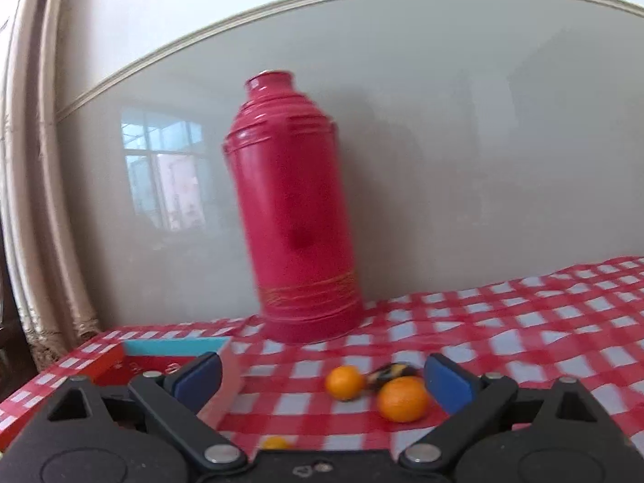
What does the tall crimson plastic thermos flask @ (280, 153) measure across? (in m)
0.135 metres
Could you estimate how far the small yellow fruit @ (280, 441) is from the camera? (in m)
0.237 metres
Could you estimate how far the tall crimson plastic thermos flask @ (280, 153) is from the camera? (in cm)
37.0 centimetres
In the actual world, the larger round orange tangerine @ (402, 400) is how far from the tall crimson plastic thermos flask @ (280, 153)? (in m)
0.290 metres
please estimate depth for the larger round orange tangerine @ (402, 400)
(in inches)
9.6 inches
